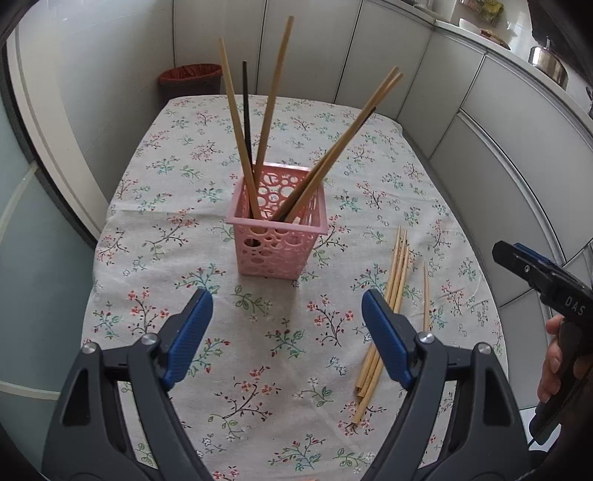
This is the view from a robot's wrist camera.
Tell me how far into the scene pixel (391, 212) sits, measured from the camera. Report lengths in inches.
About 13 inches.
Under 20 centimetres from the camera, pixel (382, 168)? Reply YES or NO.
NO.
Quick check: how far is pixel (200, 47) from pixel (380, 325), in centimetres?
About 112 centimetres.
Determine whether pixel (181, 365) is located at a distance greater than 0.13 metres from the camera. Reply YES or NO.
NO.
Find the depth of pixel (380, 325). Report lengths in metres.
About 0.09 metres.
